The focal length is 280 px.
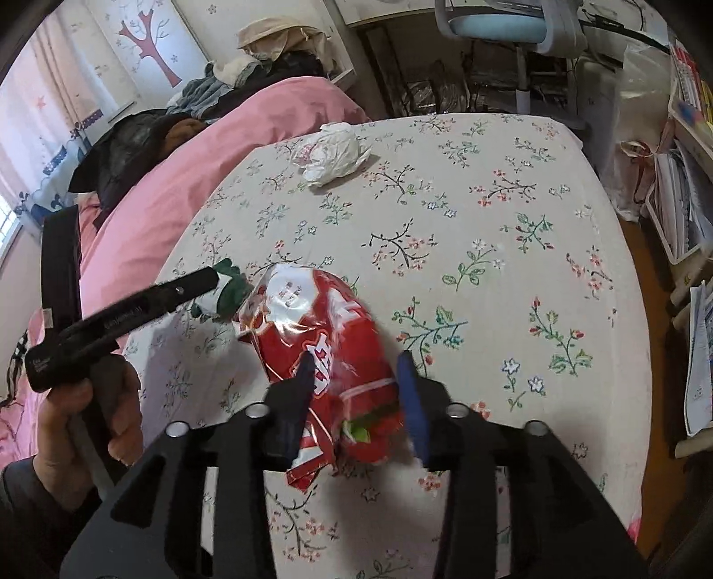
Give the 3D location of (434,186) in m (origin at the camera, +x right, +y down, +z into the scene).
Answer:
(0.072, -0.092, 0.227)

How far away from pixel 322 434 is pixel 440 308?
100mm

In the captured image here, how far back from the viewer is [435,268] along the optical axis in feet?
0.59

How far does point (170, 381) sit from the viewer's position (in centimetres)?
20.3

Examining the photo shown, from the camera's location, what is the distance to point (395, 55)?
1098 mm

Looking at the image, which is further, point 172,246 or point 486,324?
point 172,246

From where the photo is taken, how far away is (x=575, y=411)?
0.319 feet

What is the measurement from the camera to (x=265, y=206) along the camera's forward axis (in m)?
0.30

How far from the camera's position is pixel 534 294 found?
143mm

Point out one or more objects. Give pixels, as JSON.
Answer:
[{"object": "wooden floor", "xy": [663, 356]}]

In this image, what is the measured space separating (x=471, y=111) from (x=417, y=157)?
1144 millimetres

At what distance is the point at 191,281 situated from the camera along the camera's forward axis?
0.554 ft

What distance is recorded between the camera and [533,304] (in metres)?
0.14

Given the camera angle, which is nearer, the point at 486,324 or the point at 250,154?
the point at 486,324

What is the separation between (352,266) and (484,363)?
0.387 ft

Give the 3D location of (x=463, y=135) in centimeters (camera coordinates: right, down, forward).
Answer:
(12.3, -17.4, 25.7)

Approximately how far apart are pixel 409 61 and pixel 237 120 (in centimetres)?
123.6

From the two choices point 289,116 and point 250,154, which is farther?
point 289,116
